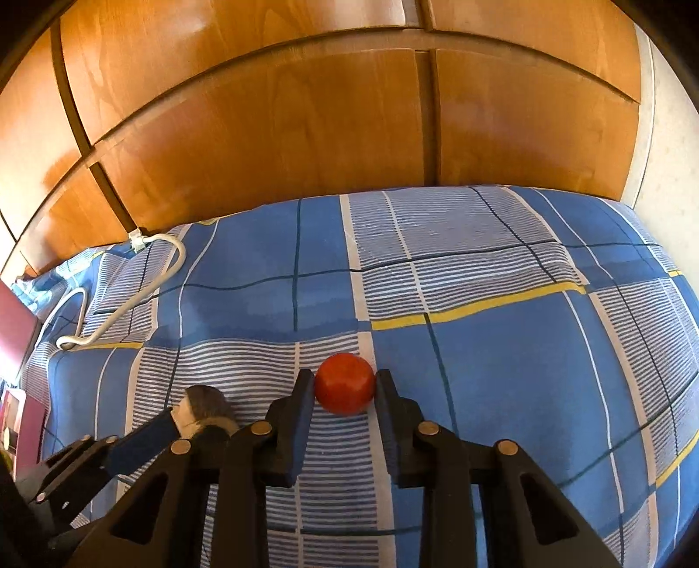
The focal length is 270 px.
How far back from the lens is the round red fruit at (345, 383)? Answer in centimetres.
10.8

How far back from the lens is the point at (430, 166)? Answer in centimetres.
24.7

How far back from the lens is the point at (154, 208)? Answer in centimetres.
25.2

How far back from the lens is the point at (552, 192)? Answer in centimetres.
21.2

How far back from the lens is the point at (271, 178)? Answer in centimetres.
24.9

How far back from the lens is the point at (179, 158)? Answer in centimetres.
21.5

How much deeper does the point at (235, 231) sit in the image than the point at (160, 419)? Answer in centimetres.
11.8

